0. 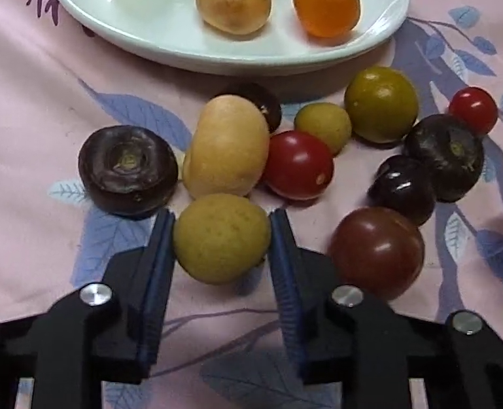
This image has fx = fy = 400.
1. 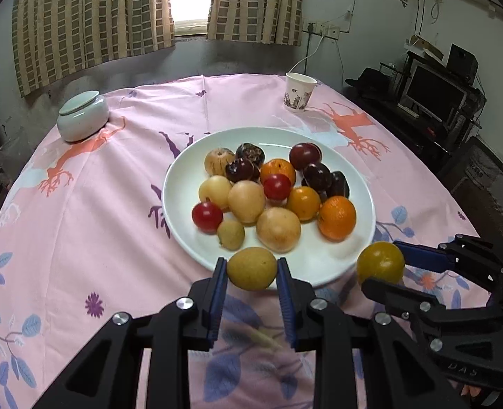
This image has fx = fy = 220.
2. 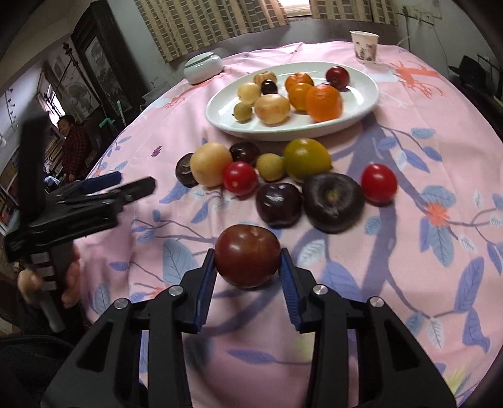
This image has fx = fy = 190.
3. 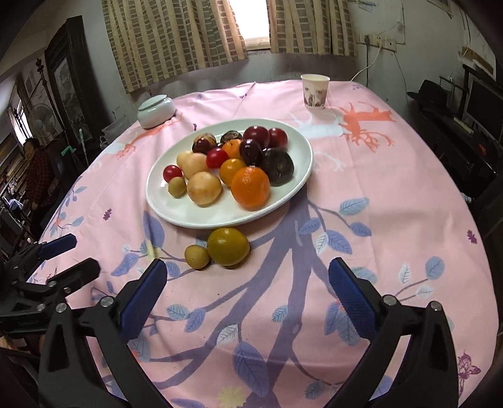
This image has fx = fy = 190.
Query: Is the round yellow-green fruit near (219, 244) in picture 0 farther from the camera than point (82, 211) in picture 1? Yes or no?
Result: no
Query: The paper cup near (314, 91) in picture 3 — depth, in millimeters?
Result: 380
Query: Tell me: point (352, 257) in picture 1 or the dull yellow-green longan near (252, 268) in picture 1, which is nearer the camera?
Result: dull yellow-green longan near (252, 268) in picture 1
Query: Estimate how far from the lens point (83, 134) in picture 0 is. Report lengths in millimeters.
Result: 187
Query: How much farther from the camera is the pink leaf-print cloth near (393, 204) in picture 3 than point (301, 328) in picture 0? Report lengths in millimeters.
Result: 109
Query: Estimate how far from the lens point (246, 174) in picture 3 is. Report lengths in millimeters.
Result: 215
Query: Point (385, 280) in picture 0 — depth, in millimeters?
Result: 139
